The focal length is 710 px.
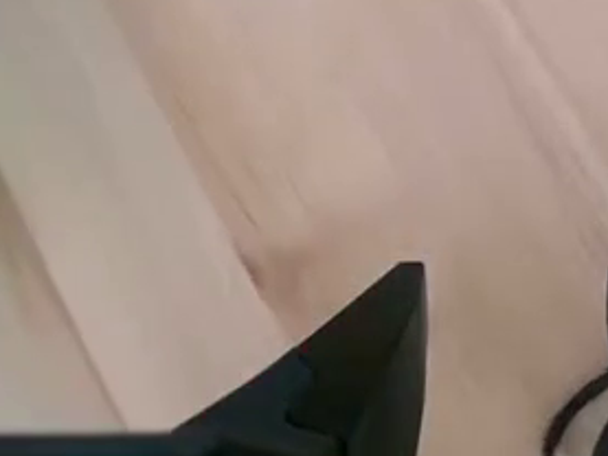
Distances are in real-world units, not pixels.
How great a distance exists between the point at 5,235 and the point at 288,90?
8.6 cm

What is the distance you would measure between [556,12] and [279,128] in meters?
0.082

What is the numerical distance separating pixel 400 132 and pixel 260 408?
0.435ft

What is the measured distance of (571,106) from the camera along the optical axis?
0.178 metres

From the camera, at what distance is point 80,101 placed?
0.693 feet

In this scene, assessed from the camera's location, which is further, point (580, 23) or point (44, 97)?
point (44, 97)

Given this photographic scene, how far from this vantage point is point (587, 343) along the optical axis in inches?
6.82

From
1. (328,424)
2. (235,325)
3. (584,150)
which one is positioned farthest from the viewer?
(235,325)

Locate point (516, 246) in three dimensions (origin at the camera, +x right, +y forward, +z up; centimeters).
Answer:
(5.5, 17.9, -0.5)

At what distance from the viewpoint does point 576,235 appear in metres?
0.175

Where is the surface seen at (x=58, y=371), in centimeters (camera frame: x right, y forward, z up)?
(-6.2, 20.7, -3.7)

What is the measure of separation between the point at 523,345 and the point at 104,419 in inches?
4.35

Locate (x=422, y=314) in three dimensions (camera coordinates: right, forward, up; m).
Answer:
(0.015, 0.090, -0.011)

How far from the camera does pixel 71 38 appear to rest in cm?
21.3

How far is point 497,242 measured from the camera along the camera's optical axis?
0.180 meters

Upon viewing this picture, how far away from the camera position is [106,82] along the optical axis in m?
0.210

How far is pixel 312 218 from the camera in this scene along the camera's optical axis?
0.633 ft

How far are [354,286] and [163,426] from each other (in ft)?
0.200

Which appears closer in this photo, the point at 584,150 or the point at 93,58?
the point at 584,150

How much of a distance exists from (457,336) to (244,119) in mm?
82

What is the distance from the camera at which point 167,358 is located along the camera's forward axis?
7.87 inches

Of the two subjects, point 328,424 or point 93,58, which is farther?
point 93,58

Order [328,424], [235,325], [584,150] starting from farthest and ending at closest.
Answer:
[235,325] > [584,150] > [328,424]
